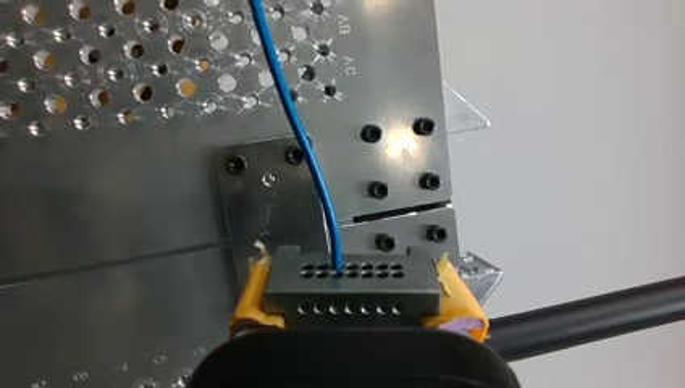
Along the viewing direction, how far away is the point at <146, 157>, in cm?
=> 24.0
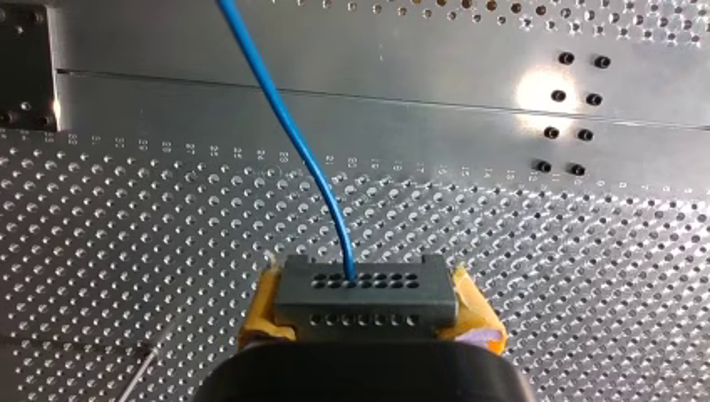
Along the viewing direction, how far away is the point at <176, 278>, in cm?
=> 47.1
